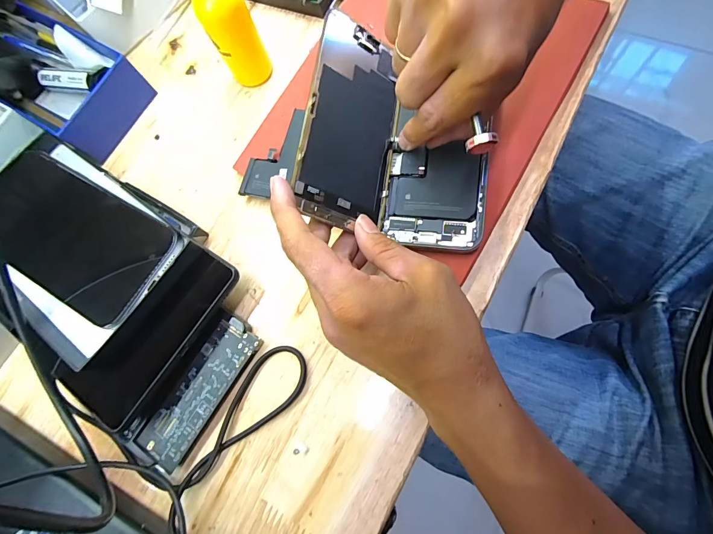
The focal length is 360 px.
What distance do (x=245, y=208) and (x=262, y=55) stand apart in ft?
0.401

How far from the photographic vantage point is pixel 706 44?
118.1cm

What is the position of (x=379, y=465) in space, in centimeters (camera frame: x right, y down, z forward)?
(1.4, 12.2, 22.0)

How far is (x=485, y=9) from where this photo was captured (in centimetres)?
15.5

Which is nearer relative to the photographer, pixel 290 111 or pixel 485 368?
pixel 485 368

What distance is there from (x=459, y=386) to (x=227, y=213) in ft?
0.686

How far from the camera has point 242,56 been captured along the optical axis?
27.6cm

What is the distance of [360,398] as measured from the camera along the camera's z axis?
0.758 ft

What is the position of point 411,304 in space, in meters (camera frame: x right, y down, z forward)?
(0.026, 0.018, 0.173)

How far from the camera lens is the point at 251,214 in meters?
0.277

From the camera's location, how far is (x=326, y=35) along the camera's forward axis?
231 millimetres

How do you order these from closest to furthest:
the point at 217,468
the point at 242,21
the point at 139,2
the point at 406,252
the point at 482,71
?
1. the point at 482,71
2. the point at 406,252
3. the point at 217,468
4. the point at 242,21
5. the point at 139,2

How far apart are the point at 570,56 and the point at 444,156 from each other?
0.134 meters

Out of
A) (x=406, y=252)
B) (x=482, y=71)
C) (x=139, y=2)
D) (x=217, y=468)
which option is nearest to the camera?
(x=482, y=71)

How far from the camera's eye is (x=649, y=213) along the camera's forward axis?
1.211 feet

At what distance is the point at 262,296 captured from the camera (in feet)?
0.842

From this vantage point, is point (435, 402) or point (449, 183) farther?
point (449, 183)

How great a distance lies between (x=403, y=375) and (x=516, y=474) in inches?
2.87

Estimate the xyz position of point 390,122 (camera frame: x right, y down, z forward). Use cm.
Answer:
(2.4, -10.3, 25.4)

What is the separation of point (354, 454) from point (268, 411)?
0.061m

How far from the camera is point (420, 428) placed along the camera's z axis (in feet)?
0.723

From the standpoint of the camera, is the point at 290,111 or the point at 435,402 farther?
the point at 290,111

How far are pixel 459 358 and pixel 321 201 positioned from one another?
11.8cm
